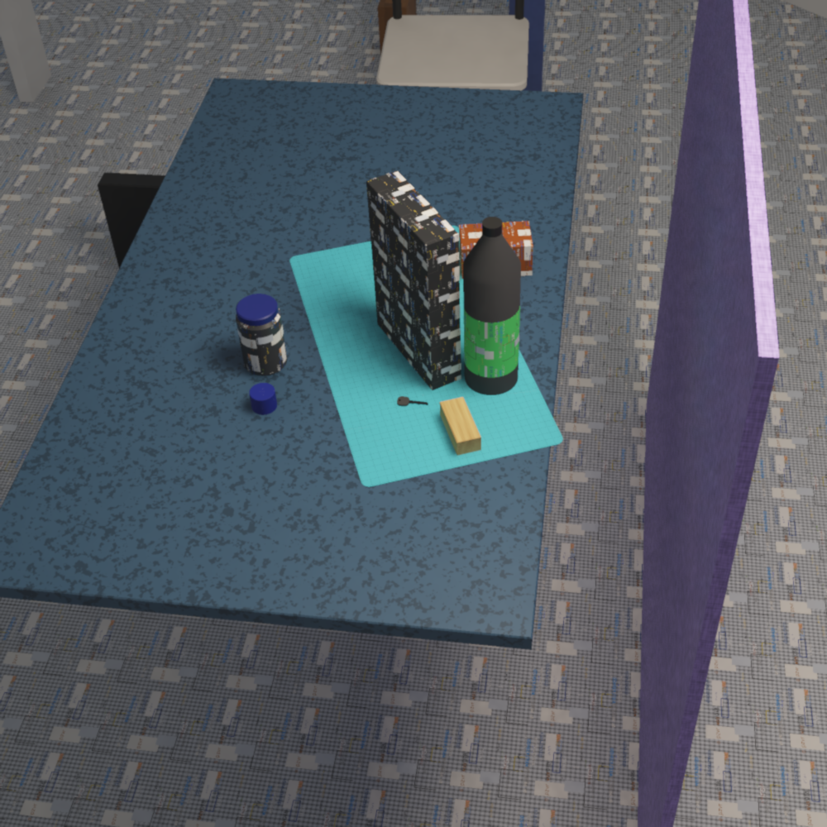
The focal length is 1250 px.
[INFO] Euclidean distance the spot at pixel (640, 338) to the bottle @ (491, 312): 1.67 m.
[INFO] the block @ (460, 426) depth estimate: 1.93 m.
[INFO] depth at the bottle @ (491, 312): 1.90 m.
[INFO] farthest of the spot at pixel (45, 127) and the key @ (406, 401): The spot at pixel (45, 127).
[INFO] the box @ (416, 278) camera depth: 1.91 m.
